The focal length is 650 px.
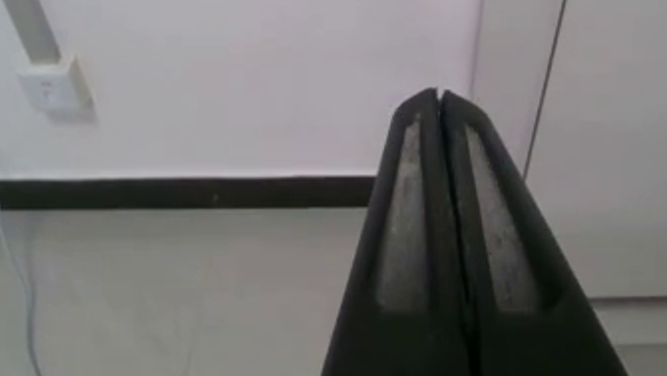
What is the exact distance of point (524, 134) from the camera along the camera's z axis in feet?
2.060

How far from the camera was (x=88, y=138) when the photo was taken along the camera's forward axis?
40.66 inches

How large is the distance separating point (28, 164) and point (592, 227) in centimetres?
86.4

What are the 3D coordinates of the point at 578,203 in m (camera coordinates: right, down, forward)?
(0.271, 0.018, 0.703)

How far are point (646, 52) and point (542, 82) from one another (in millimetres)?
93

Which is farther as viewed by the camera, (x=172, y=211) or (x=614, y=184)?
(x=172, y=211)

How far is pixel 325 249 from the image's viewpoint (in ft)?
3.540

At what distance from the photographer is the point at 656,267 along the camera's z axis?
2.629 ft

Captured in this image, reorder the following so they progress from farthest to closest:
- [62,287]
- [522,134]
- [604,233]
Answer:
[62,287] > [604,233] > [522,134]

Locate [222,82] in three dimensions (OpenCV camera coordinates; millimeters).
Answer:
(-162, -154, 945)

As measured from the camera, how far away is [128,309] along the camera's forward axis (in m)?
1.030

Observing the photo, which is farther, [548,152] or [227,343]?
[227,343]

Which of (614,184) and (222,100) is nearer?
(614,184)

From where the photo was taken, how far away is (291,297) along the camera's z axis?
1.033m

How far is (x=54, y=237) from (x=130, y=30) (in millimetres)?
413

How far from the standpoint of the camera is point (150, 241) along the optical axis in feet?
3.610

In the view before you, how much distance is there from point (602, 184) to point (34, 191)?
89.1cm

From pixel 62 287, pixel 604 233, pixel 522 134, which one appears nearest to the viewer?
pixel 522 134

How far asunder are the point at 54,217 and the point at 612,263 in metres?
0.888

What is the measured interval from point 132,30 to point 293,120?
26.3 centimetres

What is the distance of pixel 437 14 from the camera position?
852 mm

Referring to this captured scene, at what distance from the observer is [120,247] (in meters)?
1.095

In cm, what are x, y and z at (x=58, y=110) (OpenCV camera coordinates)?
(-41.0, -11.8, 98.8)
